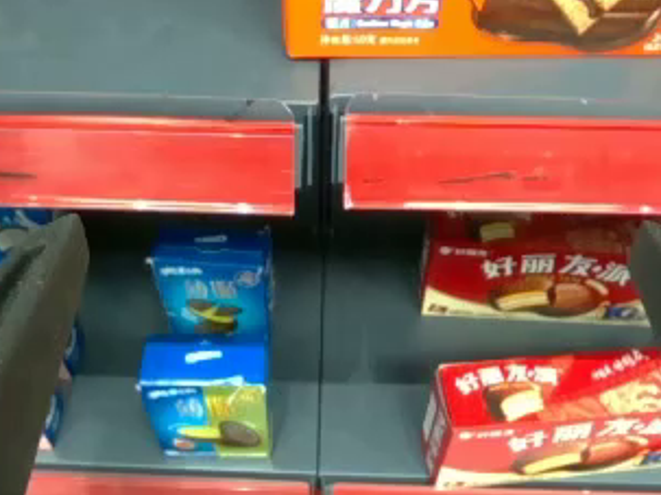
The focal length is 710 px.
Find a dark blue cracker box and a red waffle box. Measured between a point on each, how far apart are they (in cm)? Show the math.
Dark blue cracker box: at (212, 264), depth: about 58.4 cm
Red waffle box: at (537, 417), depth: about 53.6 cm
Difference across the image: about 27.7 cm
Depth difference = 58.4 - 53.6 = 4.8 cm
Distance = sqrt(difference across the image^2 + depth difference^2) = sqrt(27.7^2 + 4.8^2) = 28.1 cm
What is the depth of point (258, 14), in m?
0.35
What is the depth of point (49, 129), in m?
0.30
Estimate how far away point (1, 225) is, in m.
0.61
